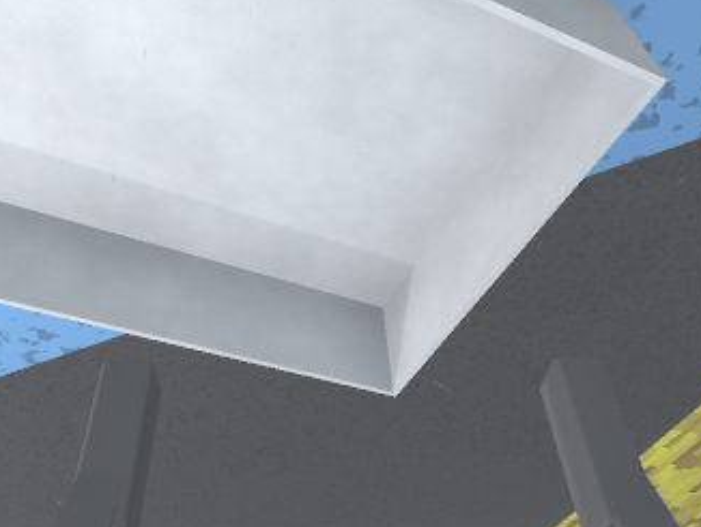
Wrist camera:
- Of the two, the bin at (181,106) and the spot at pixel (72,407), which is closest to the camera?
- the bin at (181,106)
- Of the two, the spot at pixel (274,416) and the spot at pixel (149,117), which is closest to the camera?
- the spot at pixel (149,117)
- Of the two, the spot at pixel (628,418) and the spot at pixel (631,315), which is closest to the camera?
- the spot at pixel (631,315)
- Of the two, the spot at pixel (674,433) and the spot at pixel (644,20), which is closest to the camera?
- the spot at pixel (644,20)
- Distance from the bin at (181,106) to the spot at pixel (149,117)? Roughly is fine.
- approximately 15 millimeters
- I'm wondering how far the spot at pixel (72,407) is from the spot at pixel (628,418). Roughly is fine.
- approximately 366 millimeters
